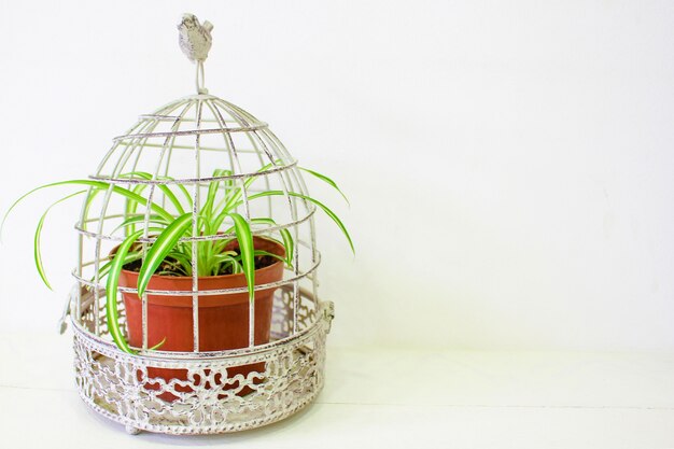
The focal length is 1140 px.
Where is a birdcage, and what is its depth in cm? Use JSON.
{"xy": [204, 306], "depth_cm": 84.7}
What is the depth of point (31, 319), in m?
1.04
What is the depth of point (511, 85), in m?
0.98
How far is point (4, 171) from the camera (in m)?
1.02
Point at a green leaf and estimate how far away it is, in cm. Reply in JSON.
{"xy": [114, 292], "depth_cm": 79.2}
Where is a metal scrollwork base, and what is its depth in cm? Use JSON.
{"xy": [207, 379], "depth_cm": 82.5}
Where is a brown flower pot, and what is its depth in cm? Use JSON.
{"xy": [212, 314], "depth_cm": 85.4}
